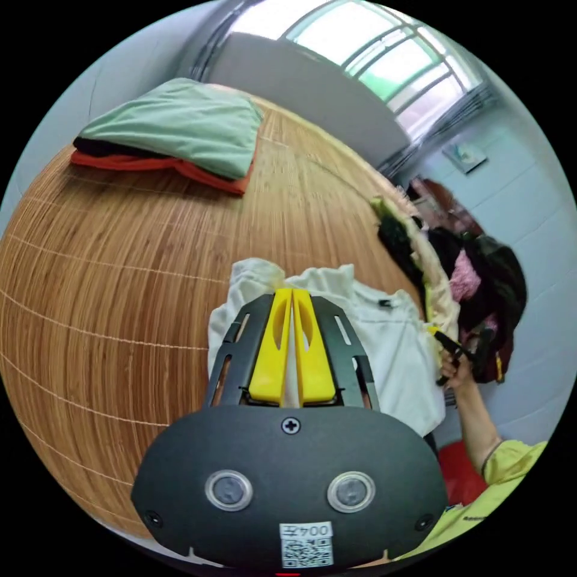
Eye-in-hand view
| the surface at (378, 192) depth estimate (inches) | 30.1 |
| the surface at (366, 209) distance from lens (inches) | 19.1 |
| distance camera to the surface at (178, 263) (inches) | 5.6 |
